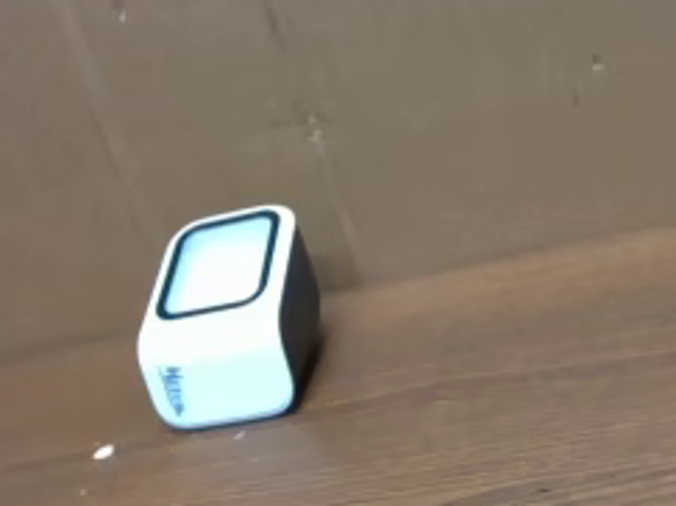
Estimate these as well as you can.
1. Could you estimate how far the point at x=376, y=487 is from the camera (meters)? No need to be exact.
It's 0.43 meters away.
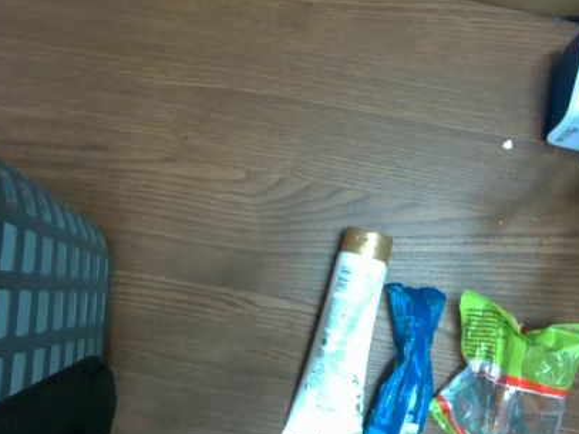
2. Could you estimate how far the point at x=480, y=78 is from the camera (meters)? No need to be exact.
It's 0.51 meters away.
